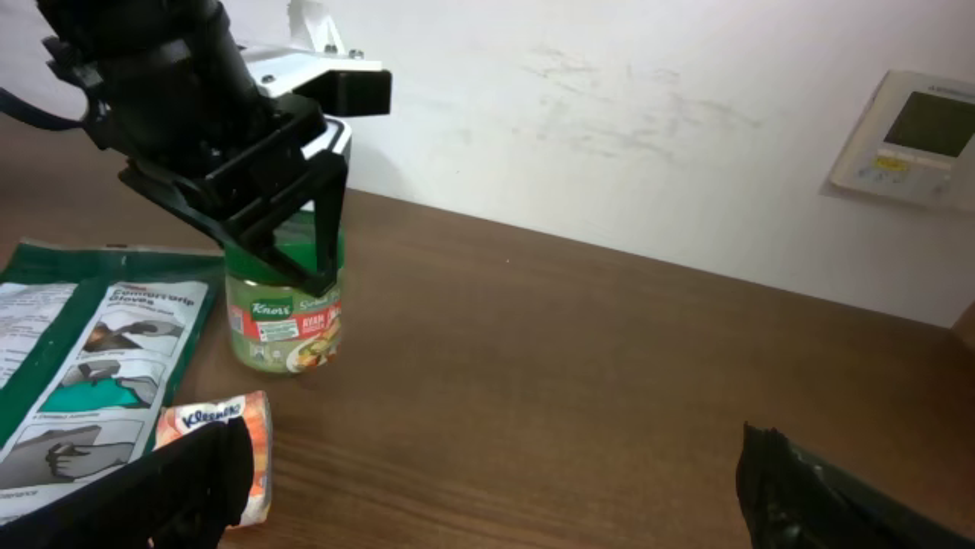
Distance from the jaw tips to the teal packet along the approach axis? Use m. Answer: 0.221 m.
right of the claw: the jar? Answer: No.
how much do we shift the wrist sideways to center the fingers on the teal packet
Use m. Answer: 0.259 m to the left.
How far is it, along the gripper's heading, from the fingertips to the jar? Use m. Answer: 0.176 m.
